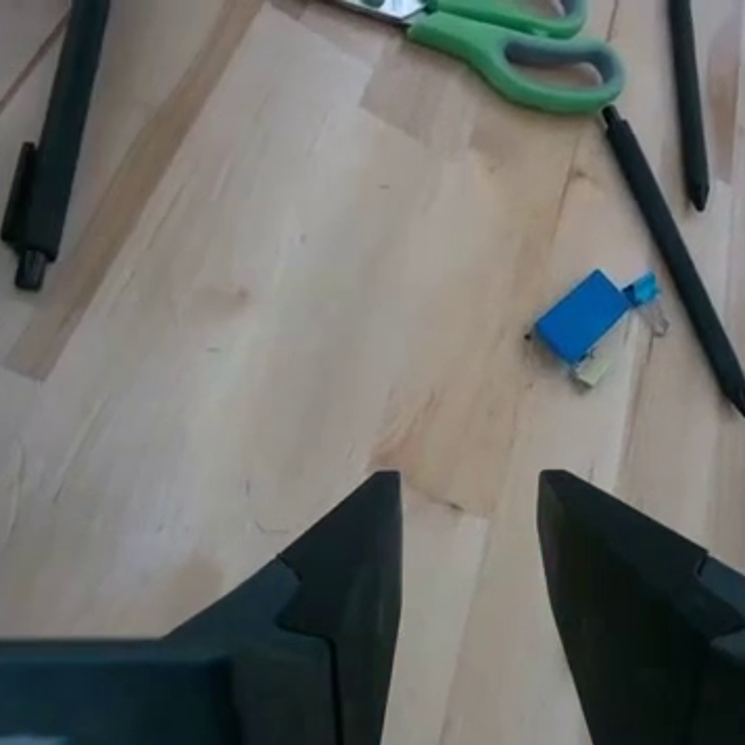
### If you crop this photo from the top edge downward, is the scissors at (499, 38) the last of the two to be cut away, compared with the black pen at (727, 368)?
No

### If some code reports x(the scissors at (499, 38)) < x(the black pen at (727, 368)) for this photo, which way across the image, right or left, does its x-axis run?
Right

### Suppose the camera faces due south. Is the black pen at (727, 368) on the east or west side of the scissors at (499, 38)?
West

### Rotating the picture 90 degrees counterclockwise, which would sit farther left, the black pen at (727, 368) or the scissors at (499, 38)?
The scissors

